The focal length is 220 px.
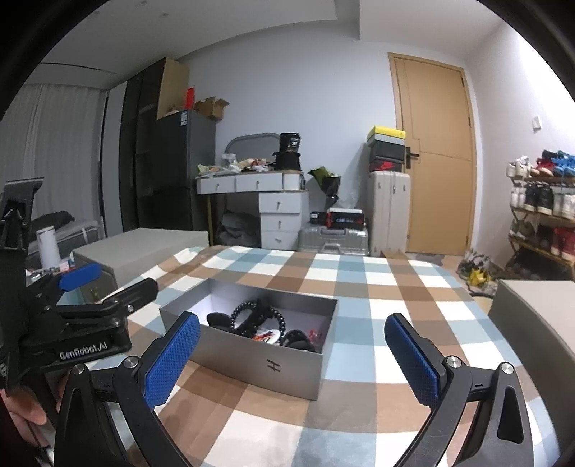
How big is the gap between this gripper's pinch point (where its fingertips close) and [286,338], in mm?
92

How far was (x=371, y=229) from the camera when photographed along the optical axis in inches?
61.60

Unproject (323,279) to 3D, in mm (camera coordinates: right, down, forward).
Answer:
(60, 60, 443)

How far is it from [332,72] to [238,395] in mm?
2453

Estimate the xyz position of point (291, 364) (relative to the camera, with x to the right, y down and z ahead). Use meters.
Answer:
(-0.001, 0.095, 0.165)

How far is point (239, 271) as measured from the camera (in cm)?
48.6

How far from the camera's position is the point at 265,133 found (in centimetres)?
193.7

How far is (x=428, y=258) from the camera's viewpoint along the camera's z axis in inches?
72.16

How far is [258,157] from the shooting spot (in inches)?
78.88

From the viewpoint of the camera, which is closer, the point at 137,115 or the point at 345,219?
the point at 345,219

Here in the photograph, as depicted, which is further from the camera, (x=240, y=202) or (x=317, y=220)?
(x=240, y=202)

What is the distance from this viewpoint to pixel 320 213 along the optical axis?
157.7cm

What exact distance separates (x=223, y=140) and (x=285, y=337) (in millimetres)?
2386

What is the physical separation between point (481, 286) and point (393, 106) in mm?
1735

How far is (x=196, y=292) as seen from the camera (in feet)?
0.882

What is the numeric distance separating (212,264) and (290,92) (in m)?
2.070

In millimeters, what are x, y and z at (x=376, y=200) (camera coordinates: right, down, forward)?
(587, -350, 1476)

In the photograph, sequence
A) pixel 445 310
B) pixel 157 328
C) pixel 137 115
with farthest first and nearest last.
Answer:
pixel 137 115
pixel 445 310
pixel 157 328

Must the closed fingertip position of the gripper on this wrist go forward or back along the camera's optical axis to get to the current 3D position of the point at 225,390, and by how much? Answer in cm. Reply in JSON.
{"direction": "forward", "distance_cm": 5.0}

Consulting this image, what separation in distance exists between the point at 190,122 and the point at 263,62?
1069 mm

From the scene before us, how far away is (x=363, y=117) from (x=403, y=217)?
3.472 ft

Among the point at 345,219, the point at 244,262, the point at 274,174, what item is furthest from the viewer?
the point at 274,174

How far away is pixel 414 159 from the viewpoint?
175.1 cm

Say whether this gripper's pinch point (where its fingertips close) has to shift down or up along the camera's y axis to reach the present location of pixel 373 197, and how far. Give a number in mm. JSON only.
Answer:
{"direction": "up", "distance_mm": 420}

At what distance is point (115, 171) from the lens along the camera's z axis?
79.62 inches

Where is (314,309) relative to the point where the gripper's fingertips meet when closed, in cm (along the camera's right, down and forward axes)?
(2.4, 3.4, 12.4)

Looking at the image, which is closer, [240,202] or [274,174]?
[274,174]
